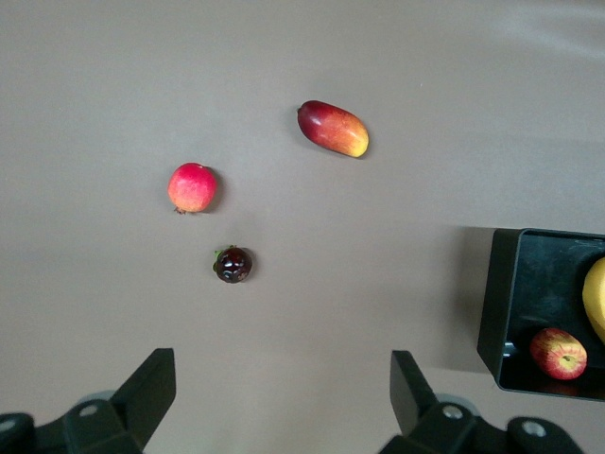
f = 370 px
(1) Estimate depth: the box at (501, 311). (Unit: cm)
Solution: about 54.9 cm
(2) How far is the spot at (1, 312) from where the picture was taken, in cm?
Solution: about 68.9 cm
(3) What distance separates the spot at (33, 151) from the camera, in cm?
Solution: about 65.0 cm
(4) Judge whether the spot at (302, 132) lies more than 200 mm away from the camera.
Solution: yes
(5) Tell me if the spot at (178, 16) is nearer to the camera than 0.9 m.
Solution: yes
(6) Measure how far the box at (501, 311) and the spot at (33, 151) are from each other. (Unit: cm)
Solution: about 83.2 cm
